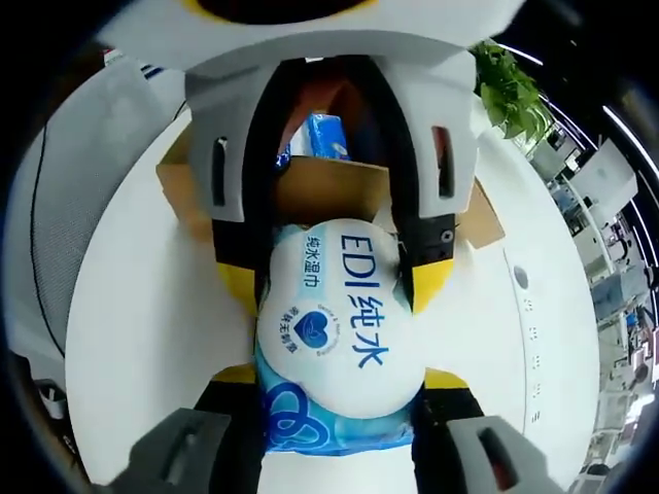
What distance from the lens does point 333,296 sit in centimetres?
9.2

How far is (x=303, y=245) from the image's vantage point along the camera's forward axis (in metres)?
0.11

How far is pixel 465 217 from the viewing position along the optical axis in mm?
155

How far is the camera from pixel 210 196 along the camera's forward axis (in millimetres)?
72

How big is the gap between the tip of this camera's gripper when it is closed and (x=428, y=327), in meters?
0.08

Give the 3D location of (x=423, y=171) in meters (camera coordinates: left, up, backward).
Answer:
(-0.027, 0.030, -0.061)

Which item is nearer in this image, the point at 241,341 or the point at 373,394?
the point at 373,394

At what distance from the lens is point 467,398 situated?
6.2 centimetres

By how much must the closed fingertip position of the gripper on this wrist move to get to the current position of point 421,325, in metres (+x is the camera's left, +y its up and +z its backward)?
(-0.061, 0.003, -0.049)

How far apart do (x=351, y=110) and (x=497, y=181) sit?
1.191 ft

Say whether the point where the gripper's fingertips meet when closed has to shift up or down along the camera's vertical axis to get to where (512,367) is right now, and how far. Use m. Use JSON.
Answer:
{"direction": "down", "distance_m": 0.066}

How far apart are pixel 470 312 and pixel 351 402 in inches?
7.24

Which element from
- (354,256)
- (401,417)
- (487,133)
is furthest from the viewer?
(487,133)

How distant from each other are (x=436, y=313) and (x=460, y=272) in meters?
0.06

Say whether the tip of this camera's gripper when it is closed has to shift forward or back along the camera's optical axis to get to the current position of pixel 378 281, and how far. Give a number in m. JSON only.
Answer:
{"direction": "back", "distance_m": 0.027}

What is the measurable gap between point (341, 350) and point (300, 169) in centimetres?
9.6

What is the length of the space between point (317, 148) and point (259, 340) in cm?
14.9

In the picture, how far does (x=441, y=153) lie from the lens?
6.2 cm

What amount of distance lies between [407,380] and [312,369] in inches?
1.43

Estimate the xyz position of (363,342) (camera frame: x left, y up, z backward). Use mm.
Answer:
(-10, -30, -80)

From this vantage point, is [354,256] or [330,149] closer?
[354,256]

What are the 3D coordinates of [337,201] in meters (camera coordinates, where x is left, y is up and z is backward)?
(0.001, 0.042, -0.136)

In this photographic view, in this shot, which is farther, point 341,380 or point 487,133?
point 487,133

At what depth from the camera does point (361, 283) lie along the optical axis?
9.9 centimetres

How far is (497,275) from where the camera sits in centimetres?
22.8

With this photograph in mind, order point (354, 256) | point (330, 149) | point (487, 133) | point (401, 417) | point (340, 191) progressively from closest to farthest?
point (401, 417), point (354, 256), point (340, 191), point (330, 149), point (487, 133)

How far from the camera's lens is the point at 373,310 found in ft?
0.30
